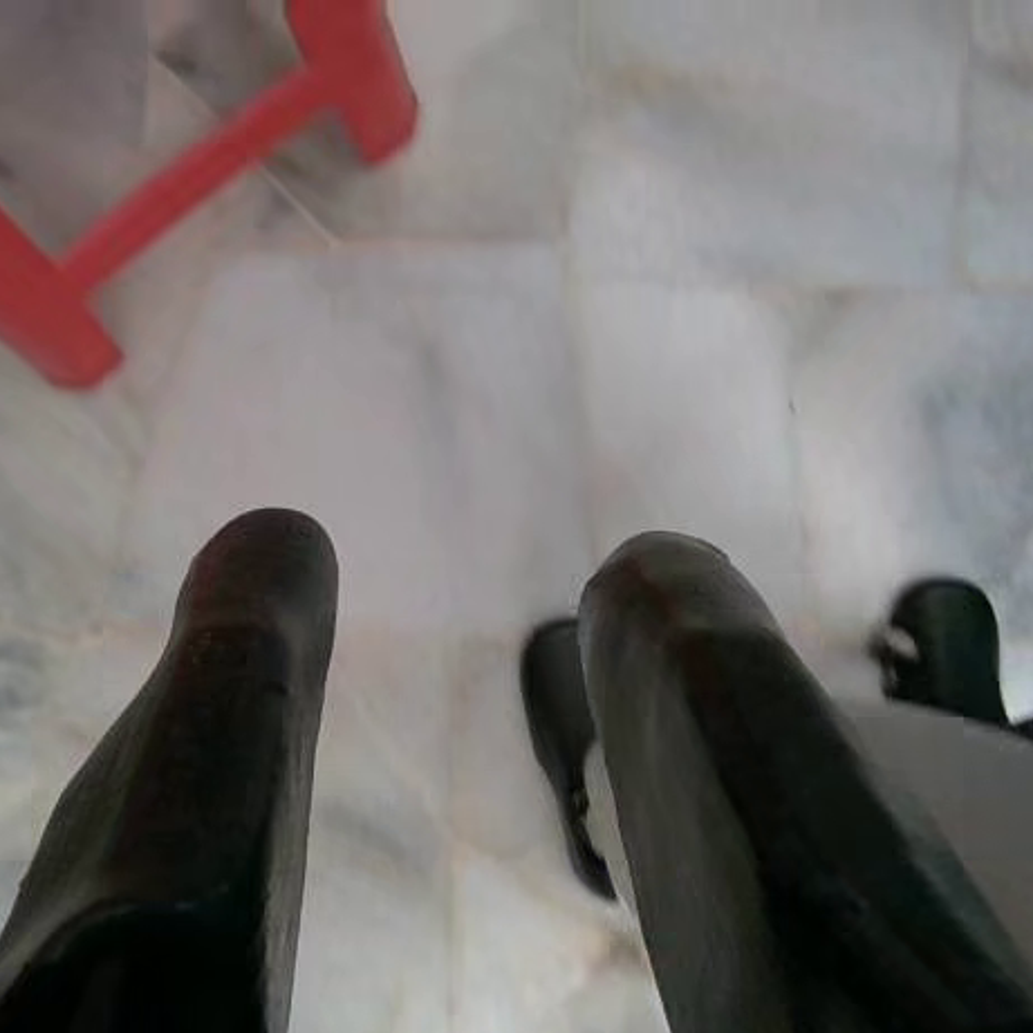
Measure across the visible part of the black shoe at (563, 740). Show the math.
Real span ≈ 19.4 cm
Endpoints: (542, 625), (592, 890)
Apparent span = √((592 - 542)² + (890 - 625)²) = 270 px
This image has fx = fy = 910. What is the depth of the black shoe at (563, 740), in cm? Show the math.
Depth = focal length · real span / apparent span = 910 · 19.4 / 270 = 65.4 cm
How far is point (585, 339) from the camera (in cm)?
67.7
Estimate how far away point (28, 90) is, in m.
0.727
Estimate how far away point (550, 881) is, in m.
0.655
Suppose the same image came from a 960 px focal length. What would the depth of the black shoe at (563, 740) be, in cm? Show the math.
Depth = focal length · real span / apparent span = 960 · 19.4 / 270 = 69.0 cm
